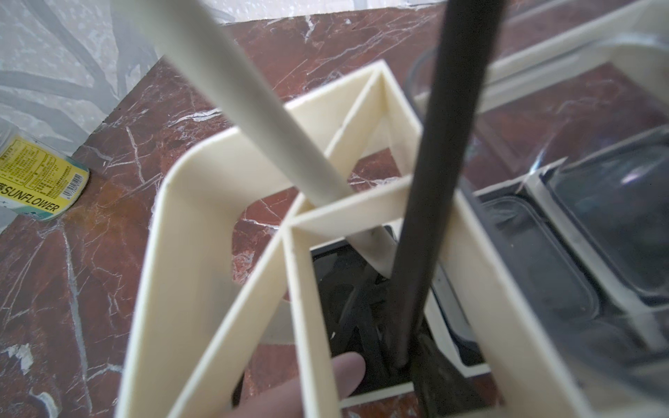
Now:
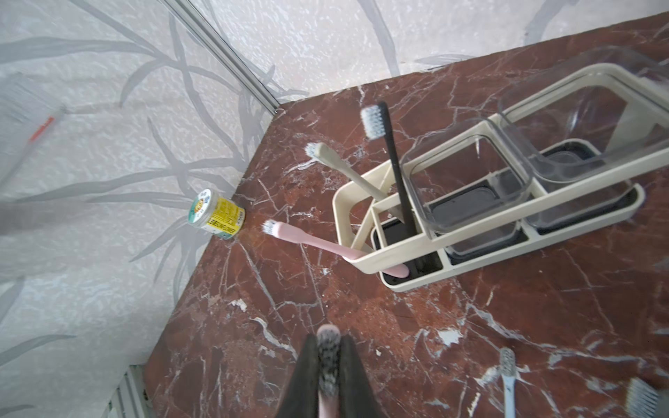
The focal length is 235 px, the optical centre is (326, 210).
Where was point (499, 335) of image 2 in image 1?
out of view
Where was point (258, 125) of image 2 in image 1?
[150, 51]
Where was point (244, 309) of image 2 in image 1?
[25, 369]
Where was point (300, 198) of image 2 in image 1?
hidden
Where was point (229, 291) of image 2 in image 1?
[12, 323]
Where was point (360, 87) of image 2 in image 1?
[308, 17]
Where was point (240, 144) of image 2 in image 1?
[110, 70]
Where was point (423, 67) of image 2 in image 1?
[403, 2]
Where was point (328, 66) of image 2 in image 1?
out of view
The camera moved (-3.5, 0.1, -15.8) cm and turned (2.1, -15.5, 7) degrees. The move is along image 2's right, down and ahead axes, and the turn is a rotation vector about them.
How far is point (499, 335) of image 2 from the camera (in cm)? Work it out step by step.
Same point in image 1: out of view, so can't triangulate
Depth: about 21.4 cm
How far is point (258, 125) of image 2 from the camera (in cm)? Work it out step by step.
Same point in image 1: (150, 51)
Lens distortion: small, but non-square pixels can throw off triangulation
Depth: about 70.7 cm
